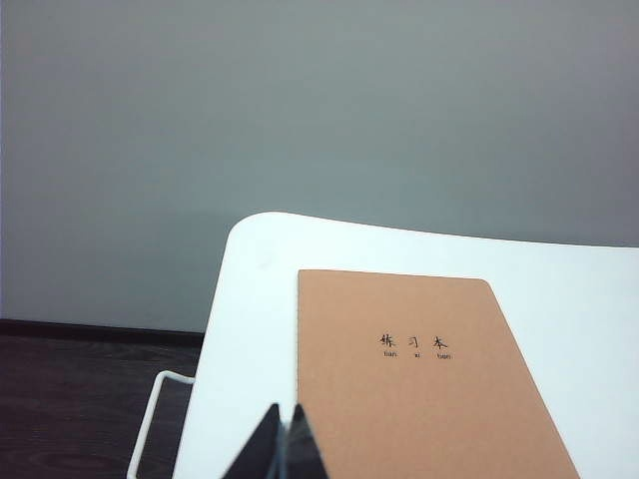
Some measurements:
How far does the hand need to go straight ahead to be even with the notebook near (x=415, y=386)? -> 172 millimetres
What side-to-side motion aligns the claw with the notebook near (x=415, y=386)? -> 71 millimetres right
